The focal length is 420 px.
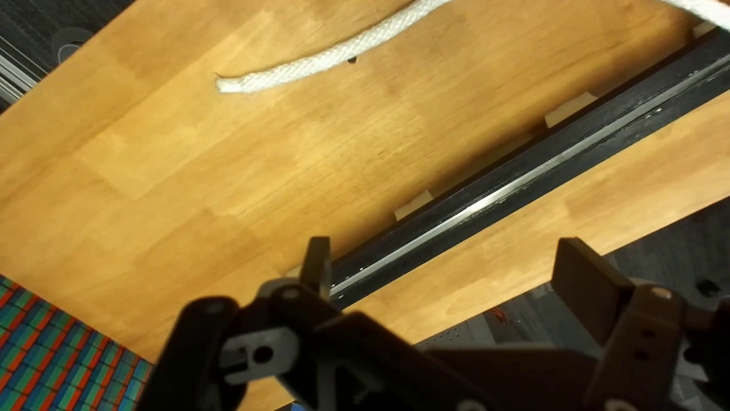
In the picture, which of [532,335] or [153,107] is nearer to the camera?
[153,107]

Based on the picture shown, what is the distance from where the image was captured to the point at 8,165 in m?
0.453

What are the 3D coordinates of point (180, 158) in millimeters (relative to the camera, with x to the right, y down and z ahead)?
(-209, -55, 468)

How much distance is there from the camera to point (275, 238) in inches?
21.46

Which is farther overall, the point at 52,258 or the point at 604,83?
the point at 52,258

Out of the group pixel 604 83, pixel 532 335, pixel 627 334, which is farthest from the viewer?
pixel 532 335

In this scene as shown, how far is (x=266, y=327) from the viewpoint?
110 mm

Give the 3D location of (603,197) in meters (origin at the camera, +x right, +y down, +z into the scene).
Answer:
(0.317, -0.015, 0.560)

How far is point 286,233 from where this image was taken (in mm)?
542

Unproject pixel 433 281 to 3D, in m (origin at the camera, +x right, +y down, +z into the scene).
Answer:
(0.098, 0.109, 0.620)

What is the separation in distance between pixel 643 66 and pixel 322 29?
1.155 feet

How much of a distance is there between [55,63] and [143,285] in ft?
2.845

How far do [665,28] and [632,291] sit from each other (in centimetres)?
45.1

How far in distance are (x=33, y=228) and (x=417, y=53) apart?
490mm

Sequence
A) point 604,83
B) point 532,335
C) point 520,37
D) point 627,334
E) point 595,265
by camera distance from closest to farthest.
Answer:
point 627,334 → point 595,265 → point 520,37 → point 604,83 → point 532,335

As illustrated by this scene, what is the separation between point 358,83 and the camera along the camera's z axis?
17.32 inches

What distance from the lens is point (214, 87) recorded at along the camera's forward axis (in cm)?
42.7

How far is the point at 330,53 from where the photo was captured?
1.348ft

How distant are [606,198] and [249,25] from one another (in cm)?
49.2

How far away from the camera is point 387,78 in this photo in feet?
1.443

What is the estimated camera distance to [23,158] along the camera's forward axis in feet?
1.477

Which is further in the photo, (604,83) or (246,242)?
(246,242)

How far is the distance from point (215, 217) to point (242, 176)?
0.069 m
